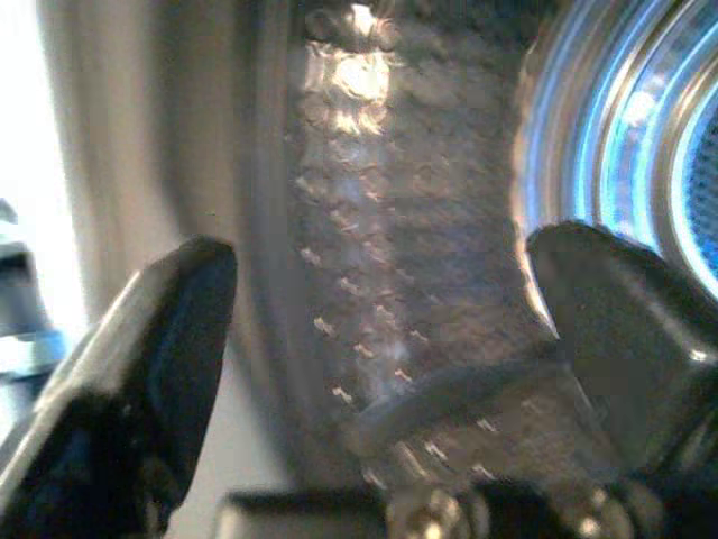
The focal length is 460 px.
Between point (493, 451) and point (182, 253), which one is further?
point (493, 451)

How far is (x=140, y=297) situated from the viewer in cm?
6.8

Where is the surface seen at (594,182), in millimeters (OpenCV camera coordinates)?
(267, -94, 516)

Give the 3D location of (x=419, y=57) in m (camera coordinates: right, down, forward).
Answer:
(0.055, -0.194, 0.423)

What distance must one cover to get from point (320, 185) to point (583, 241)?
0.323 meters

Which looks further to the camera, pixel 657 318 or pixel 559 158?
pixel 559 158

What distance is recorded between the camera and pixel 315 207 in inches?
15.22

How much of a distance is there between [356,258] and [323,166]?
8.7 cm

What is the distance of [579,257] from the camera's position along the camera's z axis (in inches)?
3.19

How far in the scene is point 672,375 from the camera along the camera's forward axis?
0.193ft

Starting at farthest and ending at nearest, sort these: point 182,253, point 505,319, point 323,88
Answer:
point 505,319, point 323,88, point 182,253

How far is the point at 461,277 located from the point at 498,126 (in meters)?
0.176

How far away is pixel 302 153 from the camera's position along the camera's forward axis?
1.212ft

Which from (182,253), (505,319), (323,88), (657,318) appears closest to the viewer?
(657,318)

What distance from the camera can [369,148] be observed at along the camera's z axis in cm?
41.8

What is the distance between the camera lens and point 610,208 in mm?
517

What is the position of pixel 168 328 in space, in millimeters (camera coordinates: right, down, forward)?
(-27, 9, 63)

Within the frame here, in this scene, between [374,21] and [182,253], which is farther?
[374,21]

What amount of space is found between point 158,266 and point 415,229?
39.2 cm

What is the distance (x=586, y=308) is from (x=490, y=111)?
0.463 metres

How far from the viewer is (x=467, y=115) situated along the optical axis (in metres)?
0.482

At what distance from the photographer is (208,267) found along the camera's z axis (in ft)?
0.260

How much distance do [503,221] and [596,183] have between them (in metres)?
0.113
